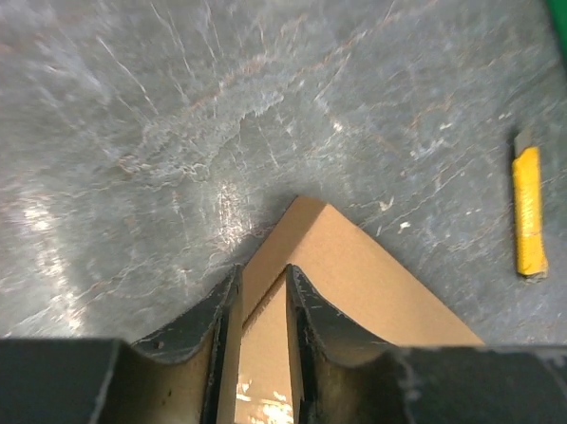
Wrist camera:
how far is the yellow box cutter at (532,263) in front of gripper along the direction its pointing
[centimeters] about 10.2 cm
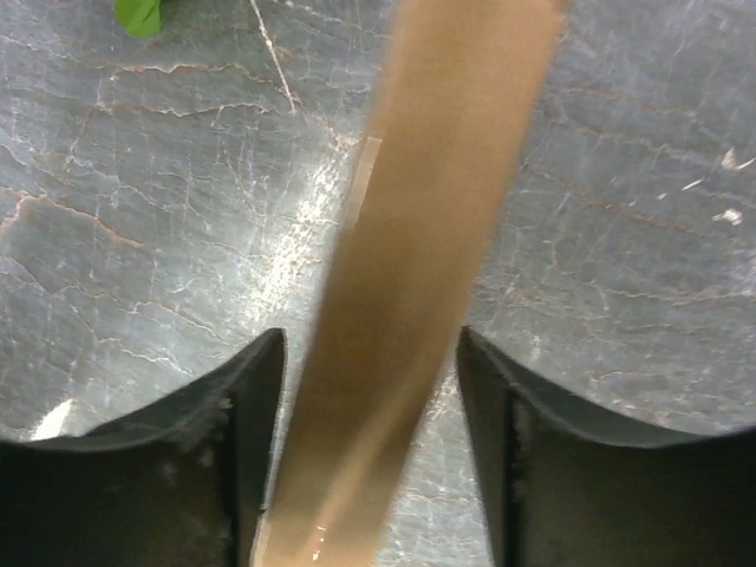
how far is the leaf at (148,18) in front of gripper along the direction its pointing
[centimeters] about 15.6 cm
